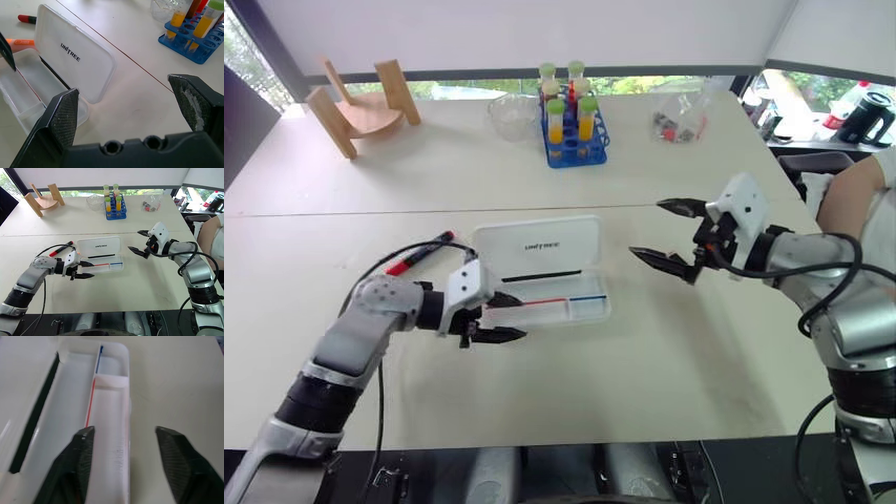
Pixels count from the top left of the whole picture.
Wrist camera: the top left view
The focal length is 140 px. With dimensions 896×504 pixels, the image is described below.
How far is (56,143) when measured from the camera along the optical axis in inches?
2.53

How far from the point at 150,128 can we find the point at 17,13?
47.0cm

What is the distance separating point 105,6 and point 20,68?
397 millimetres

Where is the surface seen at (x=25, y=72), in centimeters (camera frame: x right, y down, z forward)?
(-15.9, -2.1, 25.6)

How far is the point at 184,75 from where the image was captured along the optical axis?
3.29 inches

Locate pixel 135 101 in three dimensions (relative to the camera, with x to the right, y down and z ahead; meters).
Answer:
(0.046, 0.033, 0.259)

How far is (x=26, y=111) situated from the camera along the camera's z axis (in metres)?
0.205

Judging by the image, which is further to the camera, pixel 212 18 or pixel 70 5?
pixel 70 5

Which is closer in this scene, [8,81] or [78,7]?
[8,81]

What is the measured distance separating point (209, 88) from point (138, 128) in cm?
17.2

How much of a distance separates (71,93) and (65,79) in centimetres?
16.2

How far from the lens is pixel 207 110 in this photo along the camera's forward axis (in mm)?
61

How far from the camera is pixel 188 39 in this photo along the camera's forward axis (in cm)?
35.2

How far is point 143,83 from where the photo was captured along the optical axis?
0.964 feet

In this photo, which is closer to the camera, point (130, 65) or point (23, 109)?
point (23, 109)

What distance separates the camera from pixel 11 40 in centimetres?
29.3

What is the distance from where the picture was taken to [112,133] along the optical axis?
0.212 meters
